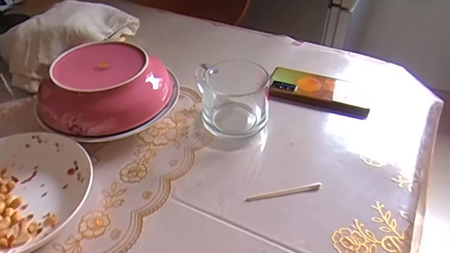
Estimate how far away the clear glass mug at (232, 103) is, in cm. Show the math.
Opposite edges: (232, 59), (232, 138)
Actual size: about 11.1 cm
Size in pixels = 138 - 59 = 79 px
Focal length: about 360 px
Distance = focal length * actual size / size in pixels = 360 * 11.1 / 79 = 50.6 cm
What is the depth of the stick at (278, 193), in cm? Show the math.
Opposite edges: (244, 201), (321, 185)
Actual size: about 9.4 cm
Size in pixels = sqrt((321 - 244)^2 + (201 - 185)^2) = 79 px
Distance = focal length * actual size / size in pixels = 360 * 9.4 / 79 = 42.8 cm
